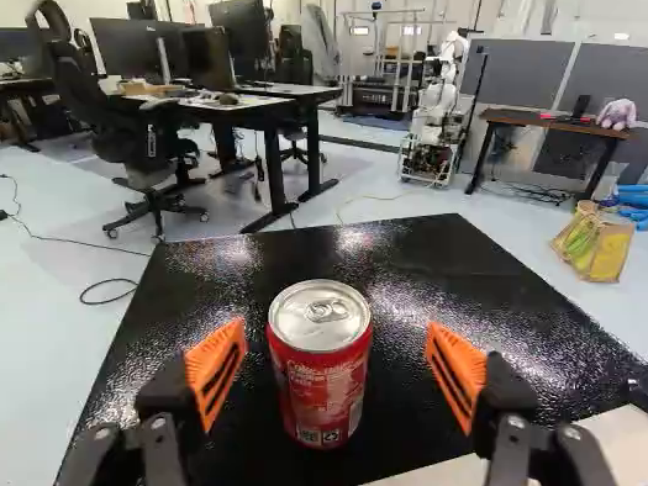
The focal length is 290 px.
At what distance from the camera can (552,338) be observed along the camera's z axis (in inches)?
10.33

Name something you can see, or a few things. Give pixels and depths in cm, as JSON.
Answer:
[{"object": "red drink can", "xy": [321, 392], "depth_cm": 15.3}]

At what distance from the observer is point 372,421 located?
199mm

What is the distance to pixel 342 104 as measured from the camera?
583.8 centimetres

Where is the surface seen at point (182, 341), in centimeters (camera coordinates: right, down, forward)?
(-12.9, 9.0, 26.3)

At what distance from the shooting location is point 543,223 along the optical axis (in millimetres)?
2239

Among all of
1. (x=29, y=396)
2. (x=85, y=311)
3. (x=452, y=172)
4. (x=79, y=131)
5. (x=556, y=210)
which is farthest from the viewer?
(x=79, y=131)

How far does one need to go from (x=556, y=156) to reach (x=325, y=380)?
11.062 feet

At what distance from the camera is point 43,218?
2209 mm

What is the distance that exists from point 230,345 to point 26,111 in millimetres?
5739

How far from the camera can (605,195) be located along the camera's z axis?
245.0 centimetres

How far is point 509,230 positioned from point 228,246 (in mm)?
2308

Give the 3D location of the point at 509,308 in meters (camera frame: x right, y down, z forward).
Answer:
(0.196, 0.070, 0.298)

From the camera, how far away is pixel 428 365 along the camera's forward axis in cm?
23.9

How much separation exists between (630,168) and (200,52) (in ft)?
11.454

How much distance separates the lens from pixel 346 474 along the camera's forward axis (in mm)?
171

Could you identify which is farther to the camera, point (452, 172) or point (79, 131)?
point (79, 131)

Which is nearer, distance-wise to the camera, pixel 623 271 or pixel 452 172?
pixel 623 271
